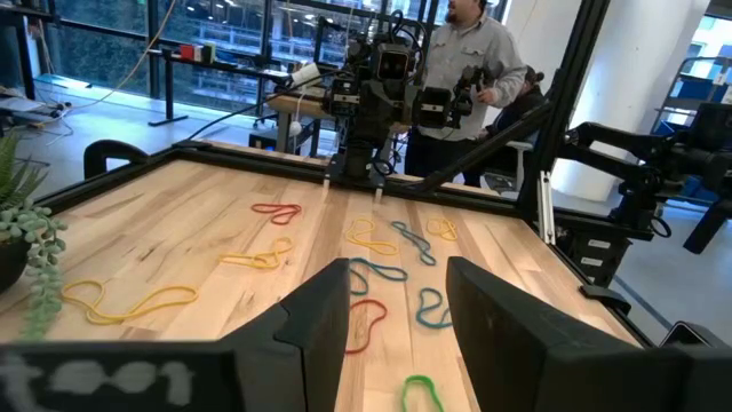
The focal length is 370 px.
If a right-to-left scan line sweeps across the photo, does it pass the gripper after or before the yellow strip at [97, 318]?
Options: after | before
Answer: before
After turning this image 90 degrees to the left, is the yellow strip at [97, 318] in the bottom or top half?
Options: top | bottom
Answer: bottom
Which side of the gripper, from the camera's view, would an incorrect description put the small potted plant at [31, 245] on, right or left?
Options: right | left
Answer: right
